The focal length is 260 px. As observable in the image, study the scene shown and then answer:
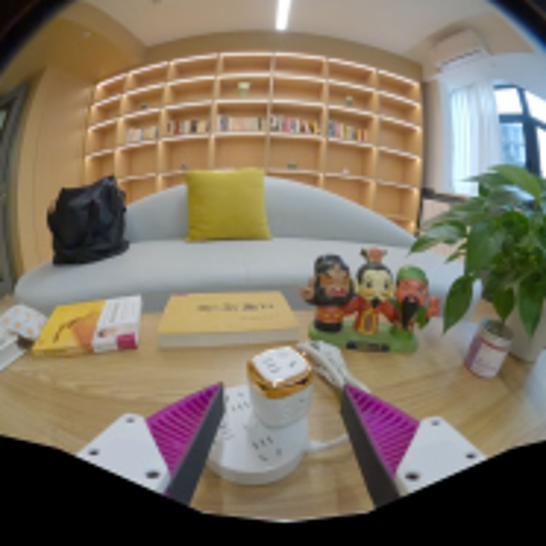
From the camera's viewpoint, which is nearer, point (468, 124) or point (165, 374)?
point (165, 374)

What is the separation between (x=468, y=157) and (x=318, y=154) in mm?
1721

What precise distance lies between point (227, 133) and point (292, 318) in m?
2.39

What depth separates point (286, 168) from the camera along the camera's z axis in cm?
240.6

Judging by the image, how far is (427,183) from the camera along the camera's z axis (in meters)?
2.47

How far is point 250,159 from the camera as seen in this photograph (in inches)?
97.27

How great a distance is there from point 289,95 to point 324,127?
561 mm

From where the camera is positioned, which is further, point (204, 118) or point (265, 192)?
point (204, 118)

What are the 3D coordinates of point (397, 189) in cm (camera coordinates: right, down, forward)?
(143.2, -99.8, 262.9)

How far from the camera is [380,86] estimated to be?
7.122ft

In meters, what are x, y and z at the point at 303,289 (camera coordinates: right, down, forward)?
(0.041, 0.021, 0.343)

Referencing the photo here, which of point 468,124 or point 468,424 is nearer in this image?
point 468,424

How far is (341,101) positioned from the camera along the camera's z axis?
2274mm

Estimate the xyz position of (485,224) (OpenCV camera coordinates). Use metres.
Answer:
(0.261, -0.066, 0.230)

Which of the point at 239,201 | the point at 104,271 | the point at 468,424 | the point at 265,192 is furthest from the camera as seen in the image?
the point at 265,192

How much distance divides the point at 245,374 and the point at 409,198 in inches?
115.93

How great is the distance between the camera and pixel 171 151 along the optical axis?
2410mm

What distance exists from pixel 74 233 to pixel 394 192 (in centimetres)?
297.1

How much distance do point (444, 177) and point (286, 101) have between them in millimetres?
1886

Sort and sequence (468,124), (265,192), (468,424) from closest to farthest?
(468,424) → (265,192) → (468,124)

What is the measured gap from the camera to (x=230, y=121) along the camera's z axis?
229.0 centimetres

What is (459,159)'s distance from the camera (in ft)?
6.94

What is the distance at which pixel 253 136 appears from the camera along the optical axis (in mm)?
2289
